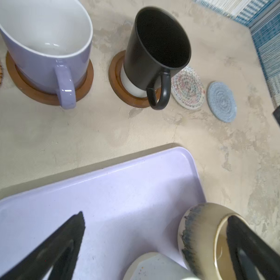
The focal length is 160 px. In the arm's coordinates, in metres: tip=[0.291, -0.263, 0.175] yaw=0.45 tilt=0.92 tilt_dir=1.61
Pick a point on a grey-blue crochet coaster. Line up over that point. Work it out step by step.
Grey-blue crochet coaster: at (222, 101)
Going straight down, the gripper lands at: (102, 209)
Error right in the image ≈ 0.274 m
Error up in the image ≈ 0.230 m
Image right, in the arm's axes = (cos(yaw), sin(yaw)) = (cos(0.45), sin(0.45)) = (0.900, 0.435)
Image up, in the arm's axes = (-sin(yaw), cos(yaw)) = (-0.435, 0.900)
Move = error right · image right + error up · image up = 0.274 · (0.900, 0.435) + 0.230 · (-0.435, 0.900) = (0.147, 0.326) m
Goal = tip + move = (0.291, -0.263) + (0.147, 0.326) = (0.438, 0.063) m
Distance to move = √(0.147² + 0.326²) = 0.358 m
Lined up before moving (within 0.02 m)? 0.358 ≥ 0.02, so no
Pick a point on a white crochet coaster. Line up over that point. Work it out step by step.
White crochet coaster: at (189, 92)
Going straight down, the gripper lands at: (102, 209)
Error right in the image ≈ 0.167 m
Error up in the image ≈ 0.224 m
Image right, in the arm's axes = (cos(yaw), sin(yaw)) = (cos(0.45), sin(0.45)) = (0.900, 0.435)
Image up, in the arm's axes = (-sin(yaw), cos(yaw)) = (-0.435, 0.900)
Move = error right · image right + error up · image up = 0.167 · (0.900, 0.435) + 0.224 · (-0.435, 0.900) = (0.053, 0.274) m
Goal = tip + move = (0.291, -0.263) + (0.053, 0.274) = (0.344, 0.011) m
Distance to move = √(0.053² + 0.274²) = 0.279 m
Lined up before moving (within 0.02 m)? 0.279 ≥ 0.02, so no
